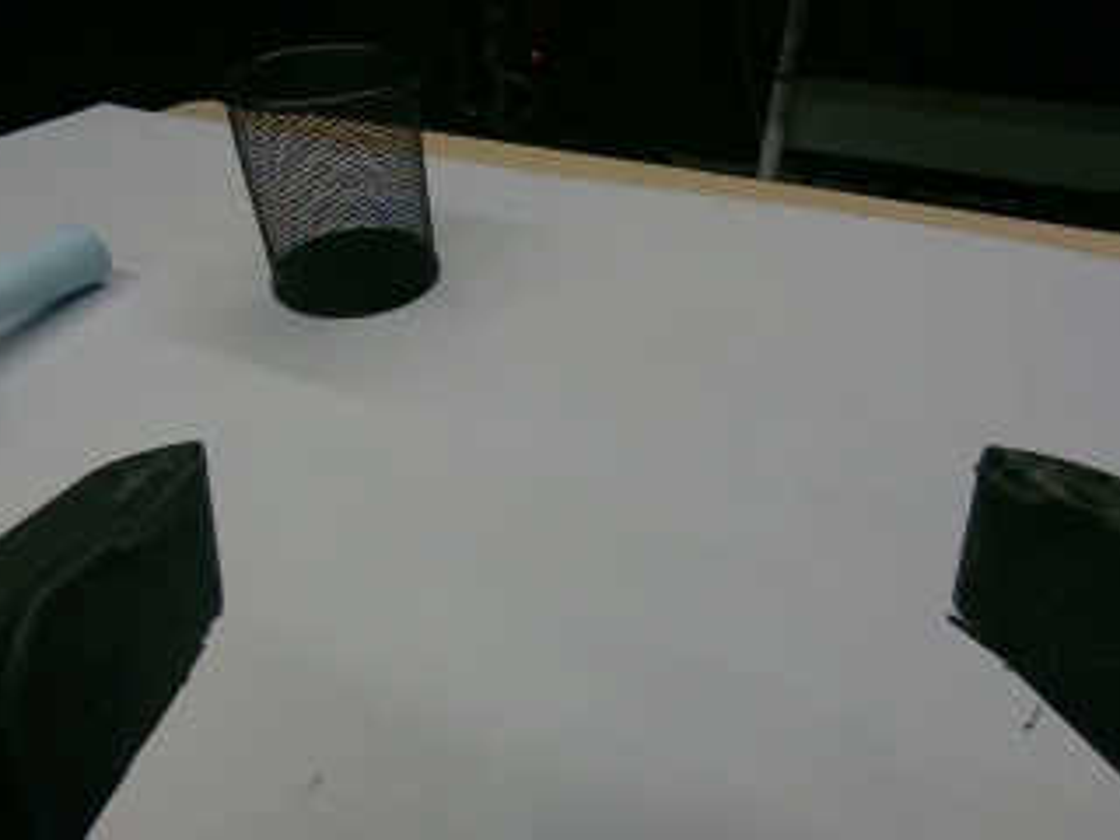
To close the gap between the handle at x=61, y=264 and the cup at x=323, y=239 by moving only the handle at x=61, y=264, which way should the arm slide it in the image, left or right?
Right
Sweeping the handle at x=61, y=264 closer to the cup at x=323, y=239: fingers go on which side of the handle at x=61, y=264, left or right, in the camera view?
Left
